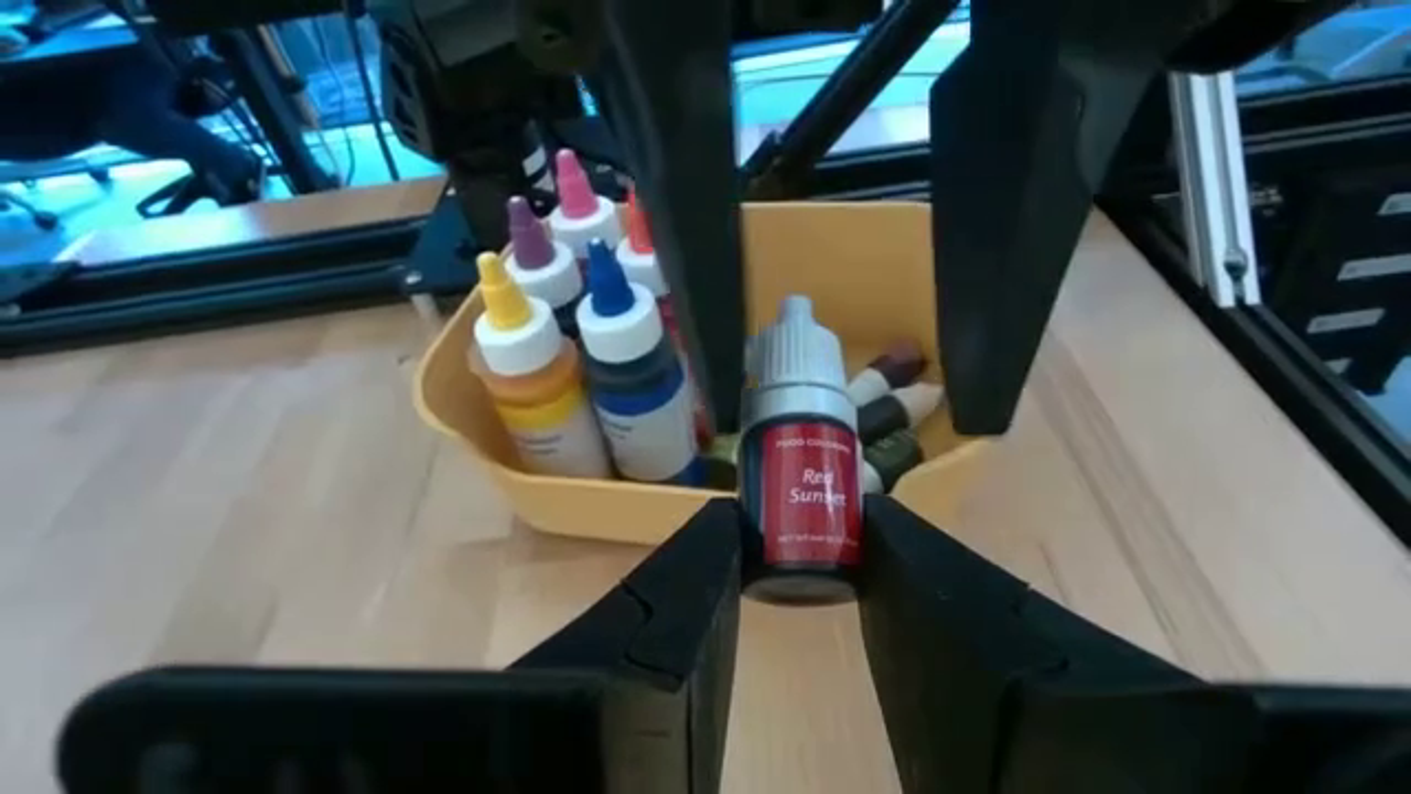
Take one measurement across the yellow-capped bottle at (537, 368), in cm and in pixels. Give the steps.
Actual span ≈ 3.4 cm
Opposite edges: (489, 394), (575, 349)
Span in the image = √((575 − 489)² + (394 − 349)²) = 97 px
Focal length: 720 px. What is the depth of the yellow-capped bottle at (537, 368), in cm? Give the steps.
Depth = focal length × actual span ÷ span in the image = 720 × 3.4 ÷ 97 = 25.2 cm
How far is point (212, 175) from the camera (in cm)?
195.9
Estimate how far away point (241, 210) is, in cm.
54.3
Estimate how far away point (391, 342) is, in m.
0.415
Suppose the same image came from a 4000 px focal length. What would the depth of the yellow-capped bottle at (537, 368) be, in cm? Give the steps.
Depth = focal length × actual span ÷ span in the image = 4000 × 3.4 ÷ 97 = 140.2 cm
